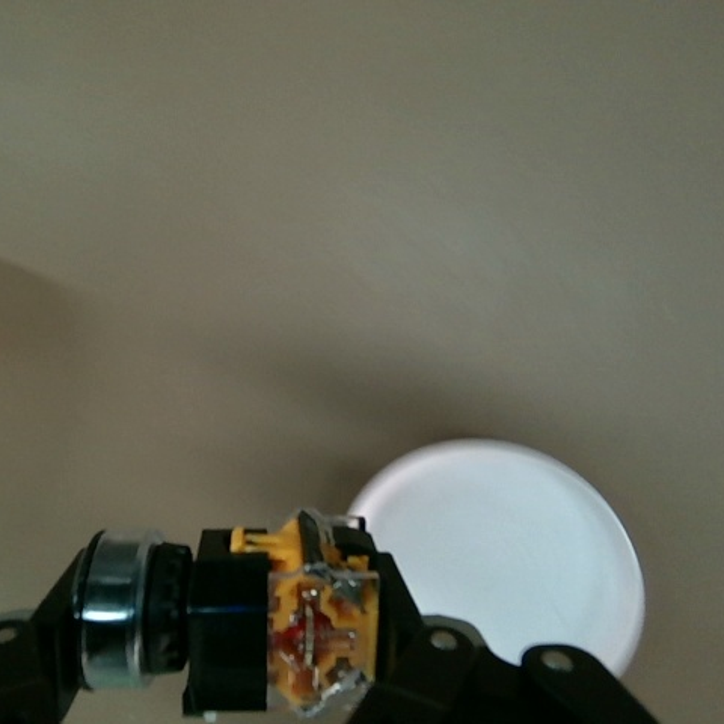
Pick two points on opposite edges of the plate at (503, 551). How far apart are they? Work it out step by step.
Physical size: about 17.8 cm
Opposite edges: (380, 474), (643, 624)
Apparent size = sqrt((643 - 380)^2 + (624 - 474)^2) = 303 px
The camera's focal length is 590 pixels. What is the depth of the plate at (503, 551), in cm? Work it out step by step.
Distance = focal length * physical size / apparent size = 590 * 17.8 / 303 = 34.7 cm
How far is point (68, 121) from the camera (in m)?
0.438
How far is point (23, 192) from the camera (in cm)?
45.4
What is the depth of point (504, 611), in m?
0.379
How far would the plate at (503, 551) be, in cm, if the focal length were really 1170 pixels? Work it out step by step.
Distance = focal length * physical size / apparent size = 1170 * 17.8 / 303 = 68.7 cm
